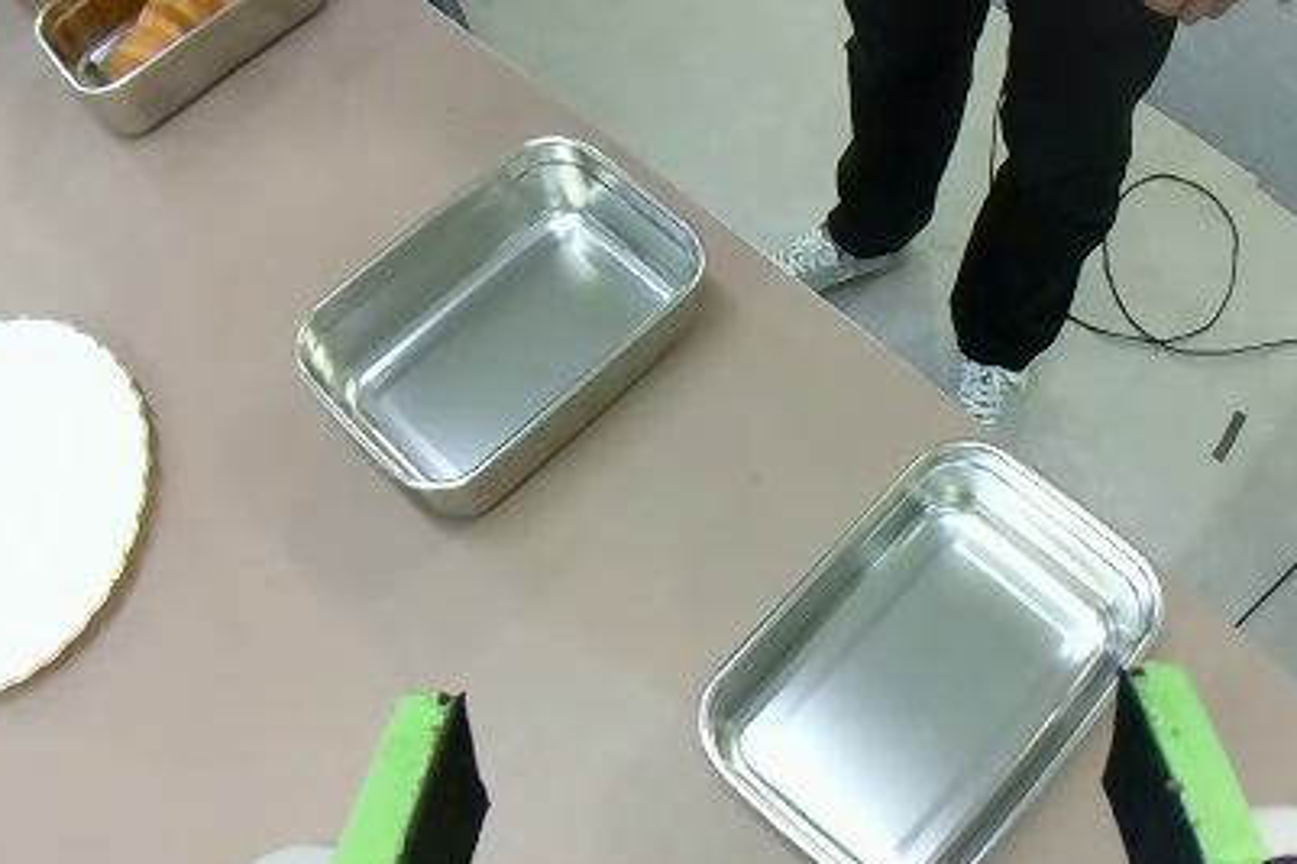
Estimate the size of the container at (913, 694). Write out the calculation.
Real span ≈ 18.2 cm
Edges: (788, 837), (1077, 506)
Span in the image = √((1077 − 788)² + (837 − 506)²) = 439 px
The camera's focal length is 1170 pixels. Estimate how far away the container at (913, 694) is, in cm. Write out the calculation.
Depth = focal length × real span / span in the image = 1170 × 18.2 / 439 = 48.5 cm
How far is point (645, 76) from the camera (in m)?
1.857
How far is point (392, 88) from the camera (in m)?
0.685
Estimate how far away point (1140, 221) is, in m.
1.667
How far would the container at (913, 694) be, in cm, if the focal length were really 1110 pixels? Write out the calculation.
Depth = focal length × real span / span in the image = 1110 × 18.2 / 439 = 46.0 cm
